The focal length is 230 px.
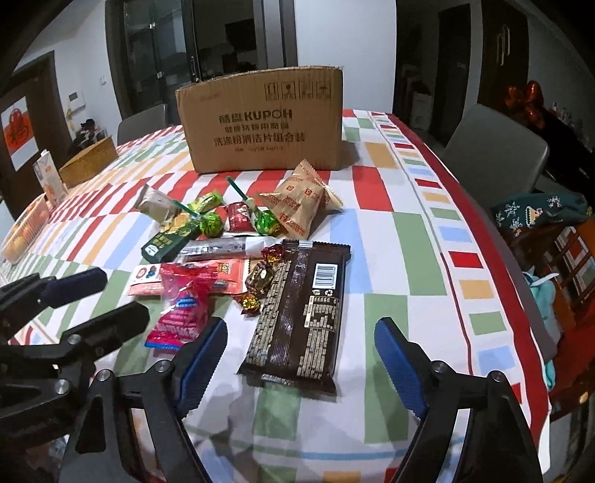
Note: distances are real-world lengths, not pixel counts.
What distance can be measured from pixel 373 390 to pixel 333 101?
0.292m

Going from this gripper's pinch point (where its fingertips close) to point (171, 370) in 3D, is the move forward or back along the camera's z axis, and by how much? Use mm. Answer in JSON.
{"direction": "back", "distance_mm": 63}

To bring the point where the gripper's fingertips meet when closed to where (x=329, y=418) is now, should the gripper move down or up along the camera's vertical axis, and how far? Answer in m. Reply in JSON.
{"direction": "down", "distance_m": 0.061}

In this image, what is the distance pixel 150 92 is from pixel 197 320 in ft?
6.878

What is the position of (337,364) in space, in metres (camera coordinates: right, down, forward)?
(0.024, 0.071, 0.138)

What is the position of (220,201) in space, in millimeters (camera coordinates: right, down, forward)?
(-99, -68, 264)

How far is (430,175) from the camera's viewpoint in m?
0.304

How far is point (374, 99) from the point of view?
3.691ft

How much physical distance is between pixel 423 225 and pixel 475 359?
0.496ft

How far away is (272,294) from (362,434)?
0.375 ft

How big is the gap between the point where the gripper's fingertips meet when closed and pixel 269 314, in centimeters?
3.0

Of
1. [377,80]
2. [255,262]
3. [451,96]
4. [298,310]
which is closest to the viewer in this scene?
[298,310]

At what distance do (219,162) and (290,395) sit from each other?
32.1 centimetres

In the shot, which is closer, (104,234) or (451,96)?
(104,234)

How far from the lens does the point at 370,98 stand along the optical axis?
1.124 metres

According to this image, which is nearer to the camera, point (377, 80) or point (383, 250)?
point (383, 250)

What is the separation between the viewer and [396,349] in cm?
8.5

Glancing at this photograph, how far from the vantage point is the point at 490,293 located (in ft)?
0.530

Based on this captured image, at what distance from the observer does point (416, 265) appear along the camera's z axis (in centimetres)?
19.1

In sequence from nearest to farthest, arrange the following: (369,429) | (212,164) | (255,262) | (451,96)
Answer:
(369,429), (255,262), (212,164), (451,96)

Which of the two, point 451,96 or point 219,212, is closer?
point 219,212

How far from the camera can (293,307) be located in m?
0.154

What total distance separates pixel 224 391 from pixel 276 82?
0.311 m

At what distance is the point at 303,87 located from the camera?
0.219m

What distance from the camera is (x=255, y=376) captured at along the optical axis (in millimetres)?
124

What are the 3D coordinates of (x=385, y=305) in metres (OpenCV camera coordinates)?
(0.065, 0.039, 0.166)

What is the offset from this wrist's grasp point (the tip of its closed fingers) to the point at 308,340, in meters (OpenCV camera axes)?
(0.003, 0.016, 0.008)
